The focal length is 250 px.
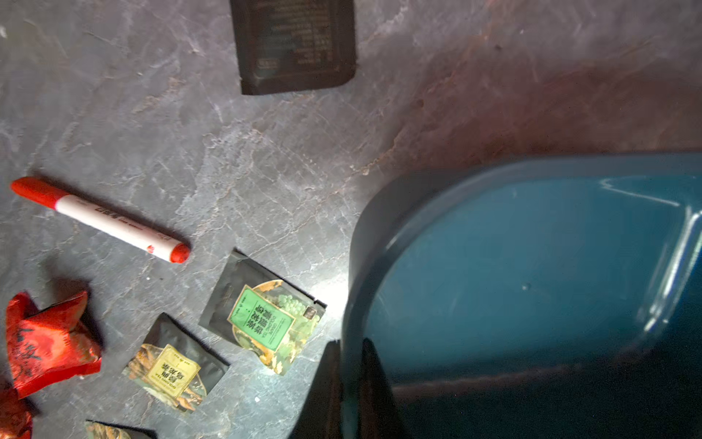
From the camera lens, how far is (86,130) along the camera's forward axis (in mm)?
195

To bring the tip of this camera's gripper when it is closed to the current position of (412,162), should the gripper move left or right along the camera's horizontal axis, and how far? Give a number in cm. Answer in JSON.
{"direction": "right", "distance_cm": 4.5}

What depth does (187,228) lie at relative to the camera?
20.5 centimetres

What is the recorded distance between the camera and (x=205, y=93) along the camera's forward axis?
0.582 feet

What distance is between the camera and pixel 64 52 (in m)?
0.182

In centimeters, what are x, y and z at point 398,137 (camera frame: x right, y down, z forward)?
(3.6, -5.0, 16.9)

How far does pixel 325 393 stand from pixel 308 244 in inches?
5.24

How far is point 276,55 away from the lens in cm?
16.4

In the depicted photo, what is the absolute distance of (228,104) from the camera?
178 millimetres

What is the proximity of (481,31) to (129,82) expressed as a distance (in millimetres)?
245

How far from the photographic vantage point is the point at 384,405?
0.209 feet

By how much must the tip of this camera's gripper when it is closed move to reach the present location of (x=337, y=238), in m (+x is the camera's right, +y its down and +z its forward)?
(-0.007, -0.034, 0.097)

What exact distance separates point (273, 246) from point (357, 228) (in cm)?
7.1

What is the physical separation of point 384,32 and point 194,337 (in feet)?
0.928

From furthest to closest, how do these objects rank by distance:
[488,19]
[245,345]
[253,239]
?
[245,345] > [253,239] > [488,19]

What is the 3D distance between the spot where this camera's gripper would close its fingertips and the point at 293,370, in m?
0.164

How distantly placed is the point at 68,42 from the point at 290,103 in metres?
0.171

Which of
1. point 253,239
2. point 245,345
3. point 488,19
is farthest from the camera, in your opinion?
point 245,345

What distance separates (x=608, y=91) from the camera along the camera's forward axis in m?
0.149

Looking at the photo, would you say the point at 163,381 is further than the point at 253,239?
Yes

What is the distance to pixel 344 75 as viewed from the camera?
0.530ft

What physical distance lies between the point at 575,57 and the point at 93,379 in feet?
1.612

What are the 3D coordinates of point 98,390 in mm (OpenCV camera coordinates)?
(-267, 176, 264)

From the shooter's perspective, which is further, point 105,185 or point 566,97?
point 105,185

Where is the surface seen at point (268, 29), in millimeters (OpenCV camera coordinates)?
(-50, -112, 160)

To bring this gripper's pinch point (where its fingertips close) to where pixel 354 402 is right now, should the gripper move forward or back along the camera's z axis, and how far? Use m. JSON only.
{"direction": "back", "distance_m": 0.018}

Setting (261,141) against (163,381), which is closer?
(261,141)
